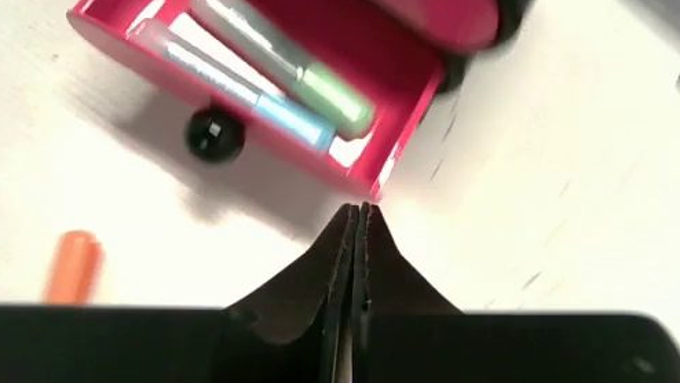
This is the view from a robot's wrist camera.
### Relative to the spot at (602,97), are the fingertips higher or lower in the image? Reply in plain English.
In the image, the fingertips appear lower than the spot at (602,97).

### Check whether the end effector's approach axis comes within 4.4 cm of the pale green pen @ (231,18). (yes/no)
No

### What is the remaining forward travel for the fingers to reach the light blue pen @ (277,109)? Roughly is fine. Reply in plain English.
About 12 cm, forward only.

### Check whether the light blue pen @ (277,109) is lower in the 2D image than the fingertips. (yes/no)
No.

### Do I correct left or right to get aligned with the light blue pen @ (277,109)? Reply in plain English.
Left.

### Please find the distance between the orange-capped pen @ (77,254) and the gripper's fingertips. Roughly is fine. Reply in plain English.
Around 22 cm to the orange-capped pen @ (77,254).

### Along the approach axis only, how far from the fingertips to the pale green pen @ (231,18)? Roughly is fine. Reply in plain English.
Close to 16 cm.

